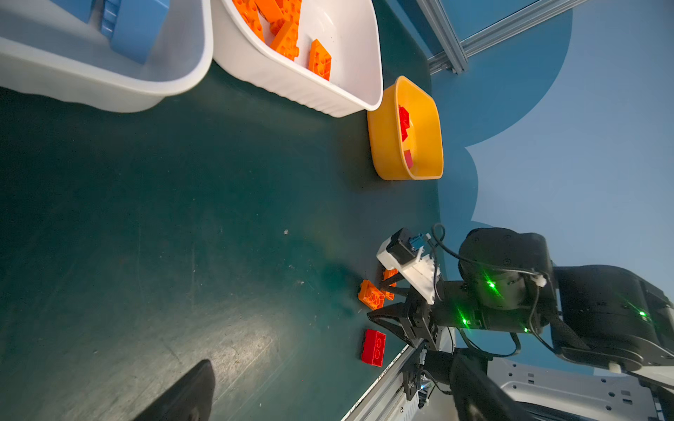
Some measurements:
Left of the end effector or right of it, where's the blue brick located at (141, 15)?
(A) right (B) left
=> (B)
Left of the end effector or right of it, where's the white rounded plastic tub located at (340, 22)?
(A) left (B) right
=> (B)
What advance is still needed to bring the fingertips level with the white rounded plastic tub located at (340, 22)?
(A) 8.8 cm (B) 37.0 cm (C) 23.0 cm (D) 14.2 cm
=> (B)
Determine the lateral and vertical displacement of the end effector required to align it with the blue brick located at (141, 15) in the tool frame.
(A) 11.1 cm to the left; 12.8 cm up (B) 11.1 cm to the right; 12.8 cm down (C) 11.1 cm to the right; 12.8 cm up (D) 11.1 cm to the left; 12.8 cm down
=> (A)
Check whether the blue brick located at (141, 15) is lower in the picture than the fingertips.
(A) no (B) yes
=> (A)
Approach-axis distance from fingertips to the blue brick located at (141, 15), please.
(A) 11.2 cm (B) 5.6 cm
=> (A)
